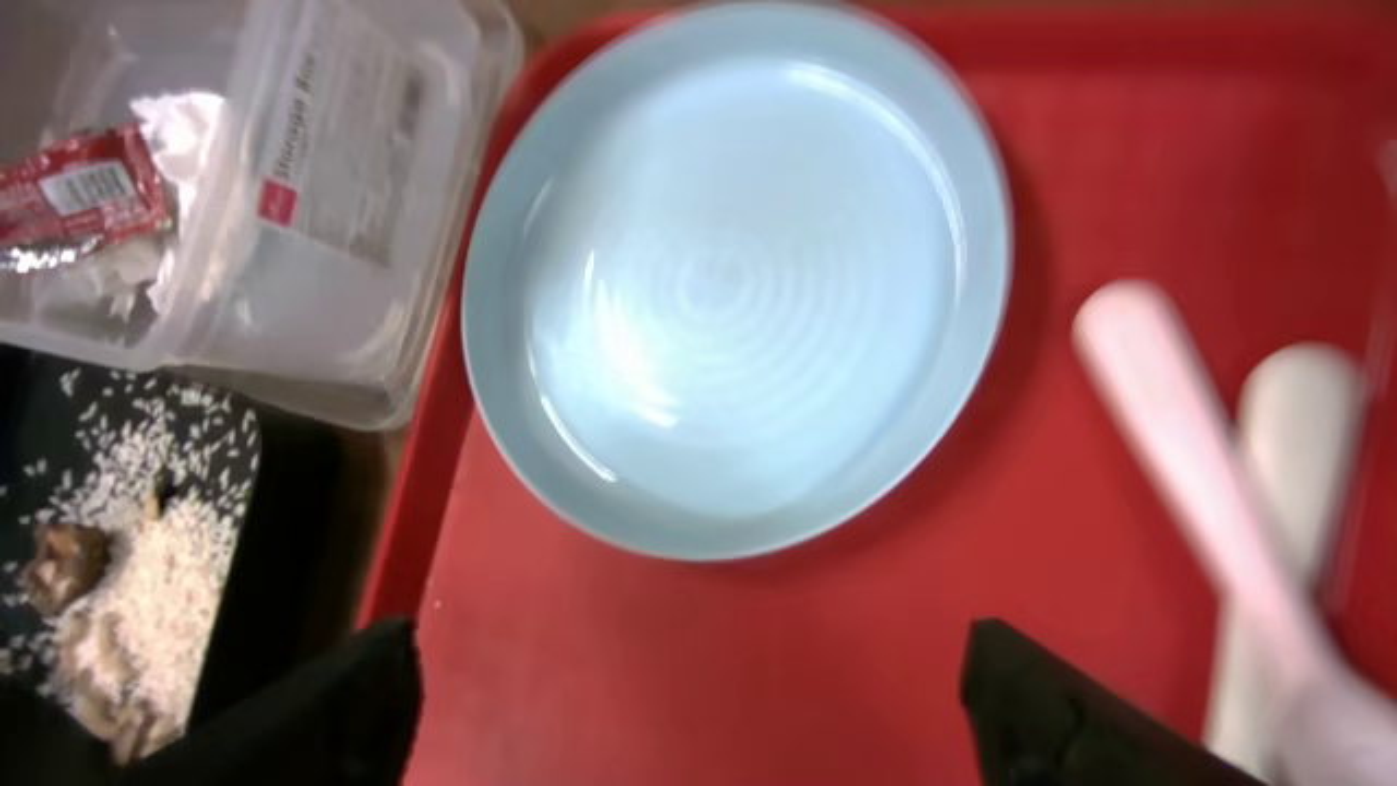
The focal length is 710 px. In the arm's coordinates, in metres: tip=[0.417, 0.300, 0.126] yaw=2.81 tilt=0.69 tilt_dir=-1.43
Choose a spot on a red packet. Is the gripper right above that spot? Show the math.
Red packet: at (79, 186)
Where the gripper would land: (844, 576)
Gap right in the picture: about -0.331 m
Gap up in the picture: about 0.162 m
Picture right, in the arm's axes = (cos(yaw), sin(yaw)) = (cos(2.81), sin(2.81)) = (-0.946, 0.326)
Picture up, in the arm's axes = (-sin(yaw), cos(yaw)) = (-0.326, -0.946)
Move = gap right * picture right + gap up * picture up = -0.331 * (-0.946, 0.326) + 0.162 * (-0.326, -0.946) = (0.260, -0.261) m
Goal = tip + move = (0.417, 0.300) + (0.260, -0.261) = (0.677, 0.039) m
Length of the move = sqrt(0.260^2 + (-0.261)^2) = 0.368 m
Lined up (within 0.02 m)? 0.368 >= 0.02, so no
